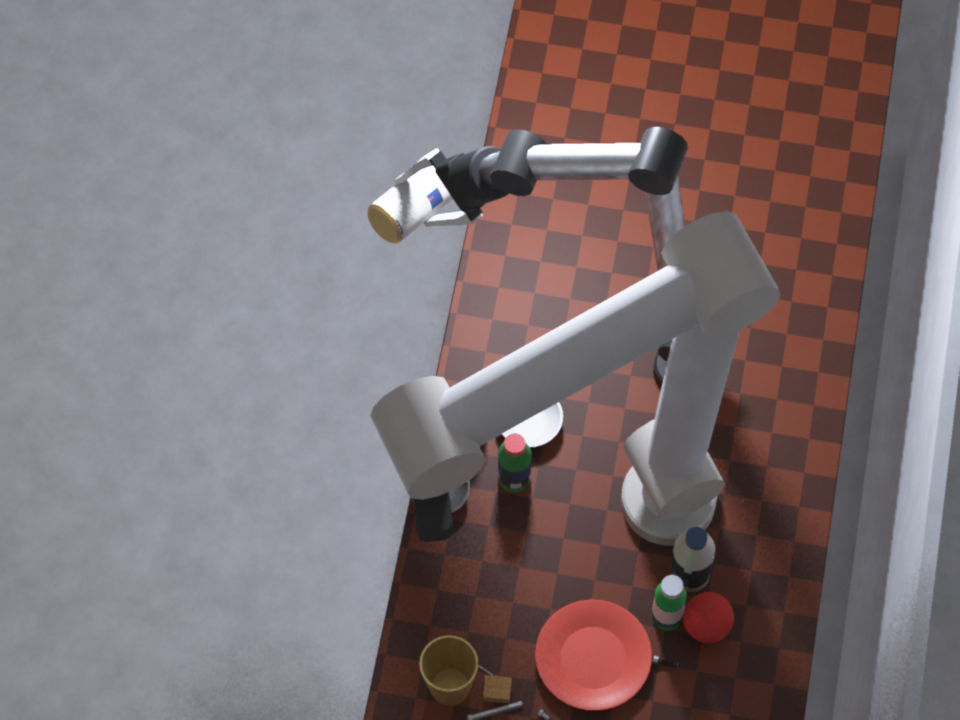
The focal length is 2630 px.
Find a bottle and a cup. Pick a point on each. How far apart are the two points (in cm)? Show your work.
Bottle: pixel (693, 558), depth ≈ 363.3 cm
Cup: pixel (449, 669), depth ≈ 368.2 cm
Difference across the image ≈ 37.3 cm
Depth difference = 368.2 - 363.3 = 4.9 cm
Straight-line distance = √(difference across the image² + depth difference²) = √(37.3² + 4.9²) = 37.6 cm
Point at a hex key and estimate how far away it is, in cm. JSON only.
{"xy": [494, 711], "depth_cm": 365.2}
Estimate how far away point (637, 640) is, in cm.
368.8
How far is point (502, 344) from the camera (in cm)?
390.0
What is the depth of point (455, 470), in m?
3.173
